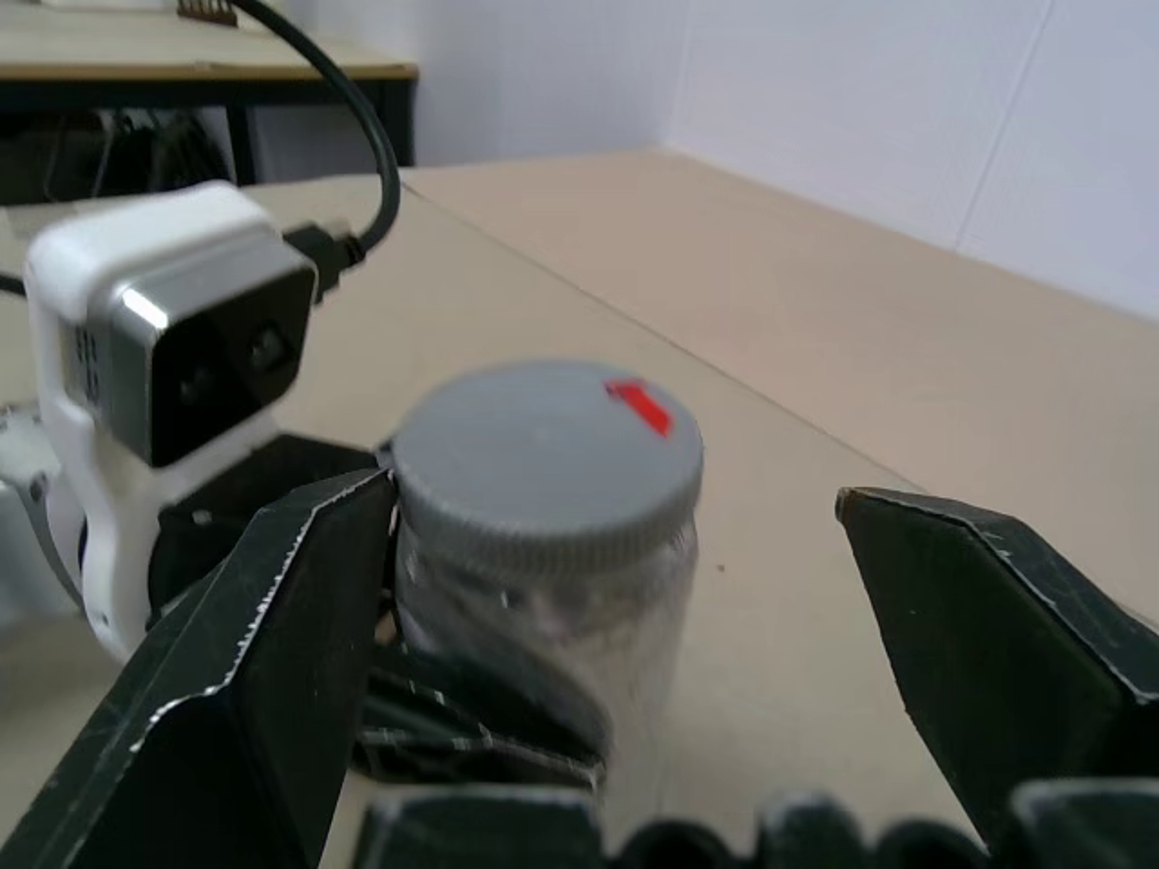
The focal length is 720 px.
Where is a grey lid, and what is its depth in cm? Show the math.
Pixel: (553, 466)
Edges: (401, 489), (702, 446)
Apparent size = √((702 - 401)² + (489 - 446)²) = 304 px
True size ≈ 4.7 cm
Distance = focal length · true size / apparent size = 720 · 4.7 / 304 = 11.1 cm
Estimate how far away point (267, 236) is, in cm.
14.7
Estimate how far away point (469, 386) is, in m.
0.122
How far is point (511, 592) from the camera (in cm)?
10.0
